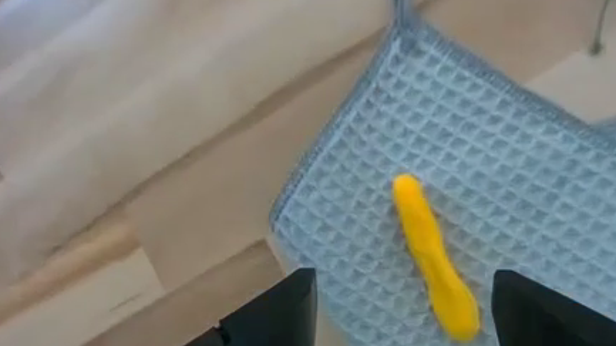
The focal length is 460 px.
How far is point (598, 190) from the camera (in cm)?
22.0
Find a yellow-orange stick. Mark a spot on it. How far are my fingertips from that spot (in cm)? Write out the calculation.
Where the fingertips would meet: at (406, 288), depth ≈ 11.0 cm
Yellow-orange stick: at (434, 257), depth ≈ 21.6 cm
Ahead = object depth − fingertip depth = 21.6 − 11.0 = 10.6 cm
Right of the fingertips ≈ 2.3 cm
Down from the fingertips ≈ 0.4 cm
Straight-line distance = √(ahead² + right² + down²) = √(10.6² + 2.3² + 0.4²) = 10.9 cm
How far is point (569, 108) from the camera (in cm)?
22.7
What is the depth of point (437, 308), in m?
0.218
